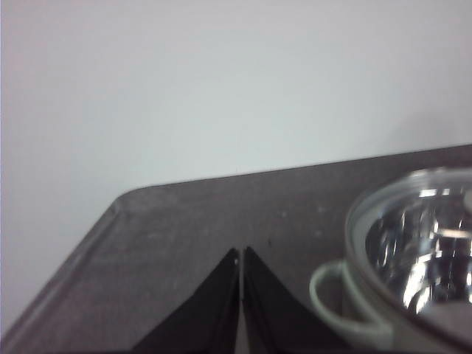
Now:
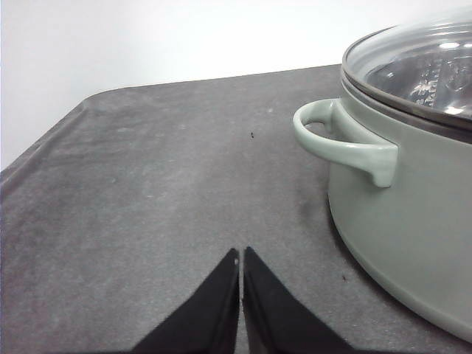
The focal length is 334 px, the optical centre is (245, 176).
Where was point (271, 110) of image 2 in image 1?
[284, 214]
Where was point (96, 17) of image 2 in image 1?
[131, 130]
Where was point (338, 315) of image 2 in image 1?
out of view
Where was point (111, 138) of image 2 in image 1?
[143, 245]
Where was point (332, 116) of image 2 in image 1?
[341, 279]
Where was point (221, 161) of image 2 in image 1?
hidden
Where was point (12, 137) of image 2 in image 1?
[48, 232]
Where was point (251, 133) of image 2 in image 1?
[268, 241]
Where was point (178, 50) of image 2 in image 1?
[200, 154]
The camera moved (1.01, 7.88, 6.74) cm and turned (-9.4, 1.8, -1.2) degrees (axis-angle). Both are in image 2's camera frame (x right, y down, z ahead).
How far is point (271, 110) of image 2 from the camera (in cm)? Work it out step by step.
In image 1: (284, 214)
Lens distortion: small
With the camera's turn undone = (284, 214) rotated by (9.4, -1.8, 1.2) degrees = (273, 160)
Shift in y = 160 - 110 = 50 px
Pixels from centre = 160 - 176 = -16 px
Depth = (focal length × move down - pixels from centre × move ahead) / shift = (334 × 7.88 - (-16) × 6.74) / 50 = (2631.92 - (-107.84)) / 50 = 2739.76 / 50 = 54.8 cm
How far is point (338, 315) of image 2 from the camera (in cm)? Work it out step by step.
In image 1: out of view, so can't triangulate
Depth by eye ≈ 23.2 cm
